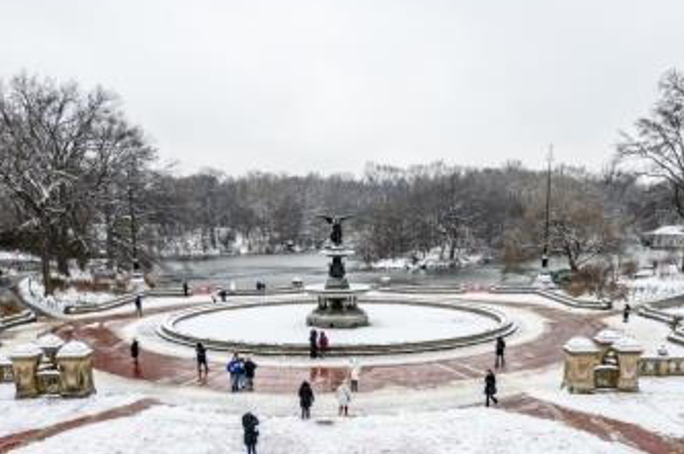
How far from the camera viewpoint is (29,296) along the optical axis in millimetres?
33783

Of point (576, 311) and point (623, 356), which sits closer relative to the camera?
point (623, 356)

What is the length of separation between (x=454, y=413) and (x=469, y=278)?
1876 inches

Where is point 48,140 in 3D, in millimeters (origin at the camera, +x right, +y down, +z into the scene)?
(-22865, -6453, 42579)

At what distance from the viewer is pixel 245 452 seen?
11212 millimetres

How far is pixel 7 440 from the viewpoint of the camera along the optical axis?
12019 millimetres

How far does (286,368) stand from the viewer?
17752mm

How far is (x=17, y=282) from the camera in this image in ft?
135

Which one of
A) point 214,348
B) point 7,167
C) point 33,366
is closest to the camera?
point 33,366

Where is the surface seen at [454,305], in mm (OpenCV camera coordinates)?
(6523, 4664, 30988)

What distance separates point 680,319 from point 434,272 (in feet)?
148

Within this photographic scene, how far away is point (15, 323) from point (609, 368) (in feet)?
87.5

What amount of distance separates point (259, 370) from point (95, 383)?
5.21 metres

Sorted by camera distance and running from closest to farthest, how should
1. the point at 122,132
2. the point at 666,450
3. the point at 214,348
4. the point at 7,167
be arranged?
the point at 666,450, the point at 214,348, the point at 7,167, the point at 122,132

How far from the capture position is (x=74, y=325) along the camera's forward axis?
88.0 feet

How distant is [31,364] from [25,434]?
122 inches

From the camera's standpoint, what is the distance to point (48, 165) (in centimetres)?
4005

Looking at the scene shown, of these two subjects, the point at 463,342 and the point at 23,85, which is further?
the point at 23,85

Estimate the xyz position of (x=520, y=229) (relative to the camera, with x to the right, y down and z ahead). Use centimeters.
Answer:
(1790, 52, 5475)

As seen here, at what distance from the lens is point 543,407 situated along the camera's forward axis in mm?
13946

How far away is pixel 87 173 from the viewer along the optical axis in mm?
44096

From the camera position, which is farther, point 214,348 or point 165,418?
point 214,348

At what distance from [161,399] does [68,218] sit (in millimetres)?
32620
